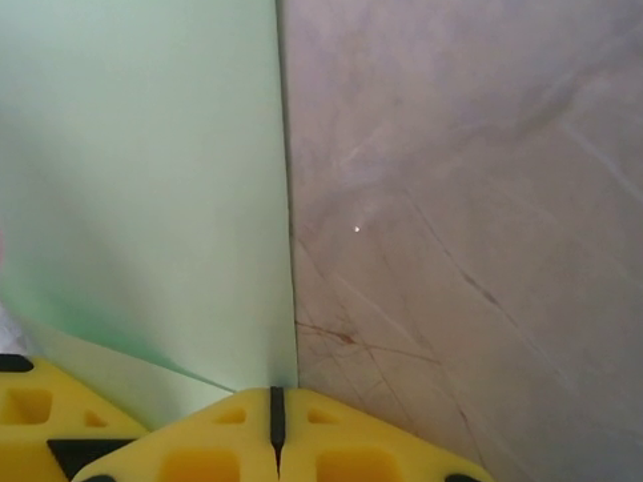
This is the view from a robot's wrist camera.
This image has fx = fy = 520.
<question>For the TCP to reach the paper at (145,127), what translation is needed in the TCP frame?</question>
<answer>You'd move 22mm left, 48mm up and 17mm forward.</answer>
